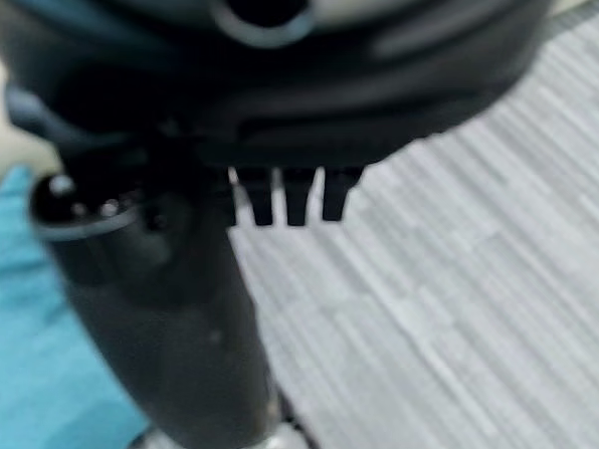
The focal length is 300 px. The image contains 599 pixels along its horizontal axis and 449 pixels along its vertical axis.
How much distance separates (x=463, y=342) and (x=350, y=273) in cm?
25.4

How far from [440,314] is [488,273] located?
0.503 feet

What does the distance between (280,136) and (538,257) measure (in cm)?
82.9

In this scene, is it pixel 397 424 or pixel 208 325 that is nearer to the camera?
pixel 208 325

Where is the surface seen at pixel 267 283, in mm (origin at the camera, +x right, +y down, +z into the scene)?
(-67, 125, 626)

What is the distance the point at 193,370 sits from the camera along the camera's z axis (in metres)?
0.088

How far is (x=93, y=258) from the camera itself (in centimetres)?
6.3

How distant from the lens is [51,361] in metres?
0.354

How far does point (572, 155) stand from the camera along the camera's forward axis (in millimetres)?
808

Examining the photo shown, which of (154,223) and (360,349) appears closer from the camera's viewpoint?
(154,223)

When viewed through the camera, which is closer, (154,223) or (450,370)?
(154,223)

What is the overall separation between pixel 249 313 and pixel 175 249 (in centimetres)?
4.1

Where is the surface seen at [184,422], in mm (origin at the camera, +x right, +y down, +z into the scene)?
(-38, 66, 98)

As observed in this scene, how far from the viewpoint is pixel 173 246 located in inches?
2.75

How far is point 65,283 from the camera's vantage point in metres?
0.068

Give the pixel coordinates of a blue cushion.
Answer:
[23, 333]

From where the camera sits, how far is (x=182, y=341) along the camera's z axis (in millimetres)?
81

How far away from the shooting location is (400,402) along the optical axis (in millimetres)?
543
